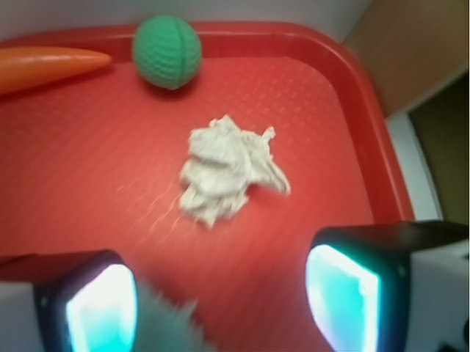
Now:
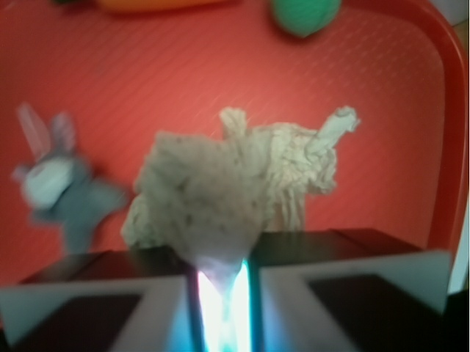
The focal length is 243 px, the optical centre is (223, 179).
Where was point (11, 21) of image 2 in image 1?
out of view
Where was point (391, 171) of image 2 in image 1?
[312, 208]
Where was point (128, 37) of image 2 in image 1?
out of view
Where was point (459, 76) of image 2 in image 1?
[352, 93]
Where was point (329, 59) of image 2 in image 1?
[210, 107]
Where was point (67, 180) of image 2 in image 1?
out of view
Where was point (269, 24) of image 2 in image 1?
[141, 86]
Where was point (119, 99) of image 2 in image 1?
out of view
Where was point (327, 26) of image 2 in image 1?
[202, 78]
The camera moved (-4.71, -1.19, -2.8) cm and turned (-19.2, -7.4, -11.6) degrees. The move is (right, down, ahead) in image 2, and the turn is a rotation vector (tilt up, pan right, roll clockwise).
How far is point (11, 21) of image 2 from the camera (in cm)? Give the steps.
Same point in image 1: out of view, so can't triangulate
Depth ≈ 15.4 cm
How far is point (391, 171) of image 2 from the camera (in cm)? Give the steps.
Same point in image 1: (312, 208)
Lens distortion: too large to triangulate
Depth ≈ 16.6 cm
